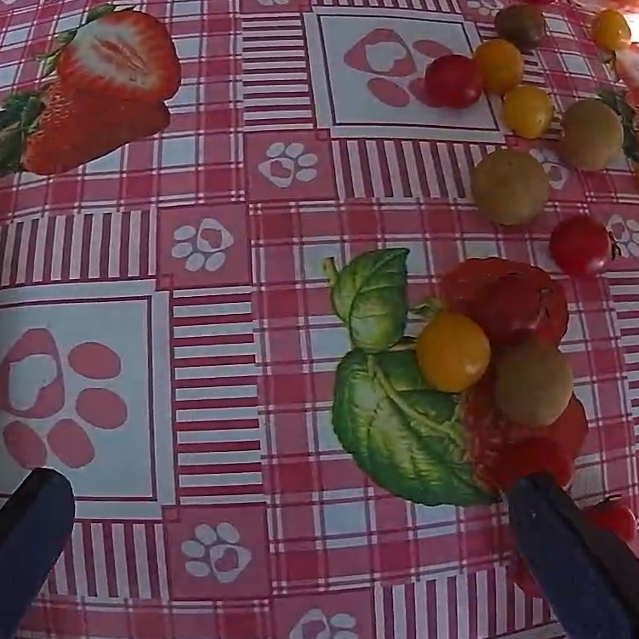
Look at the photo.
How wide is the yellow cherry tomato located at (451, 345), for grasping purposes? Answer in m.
0.021 m wide.
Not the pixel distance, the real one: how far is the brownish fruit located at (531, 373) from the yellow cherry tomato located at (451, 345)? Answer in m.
Somewhere around 0.025 m.
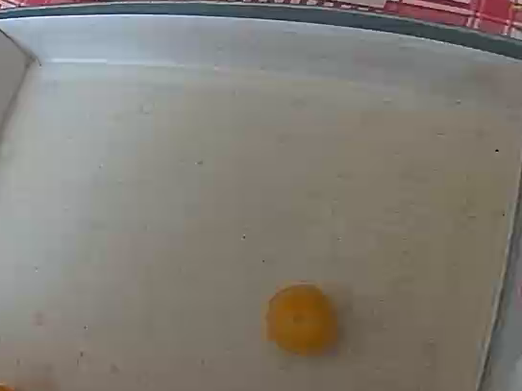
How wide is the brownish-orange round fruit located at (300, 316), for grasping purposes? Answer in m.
0.019 m wide.
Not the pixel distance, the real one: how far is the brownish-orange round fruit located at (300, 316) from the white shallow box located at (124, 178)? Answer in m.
Somewhere around 0.089 m.
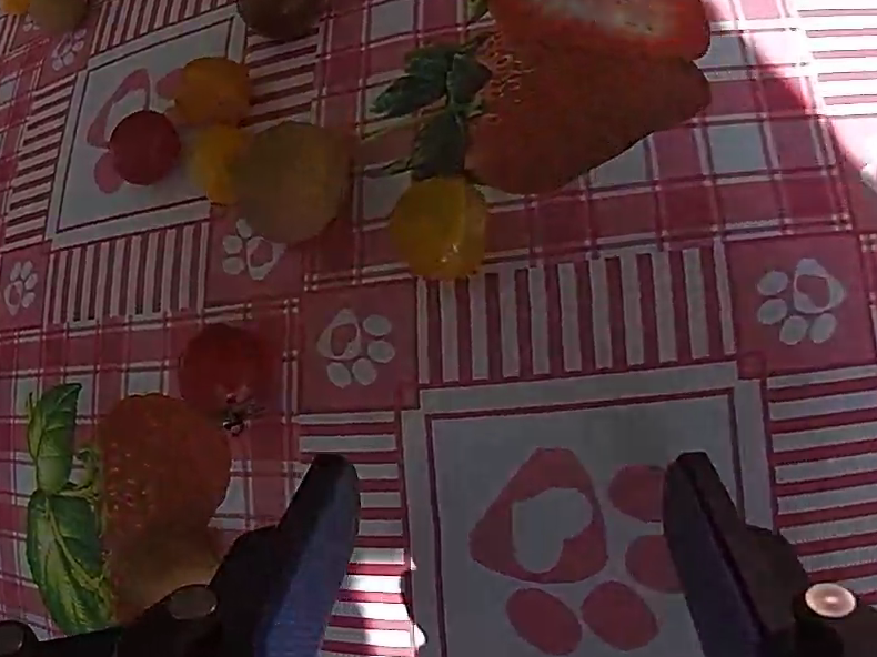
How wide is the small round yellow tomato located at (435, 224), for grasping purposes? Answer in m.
0.020 m wide.
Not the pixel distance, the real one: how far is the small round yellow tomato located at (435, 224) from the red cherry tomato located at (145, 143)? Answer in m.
Somewhere around 0.093 m.
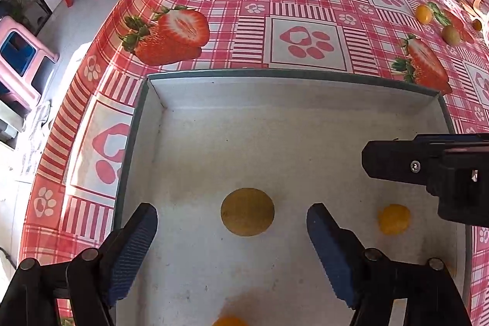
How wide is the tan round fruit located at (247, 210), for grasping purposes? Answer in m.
0.027 m wide.
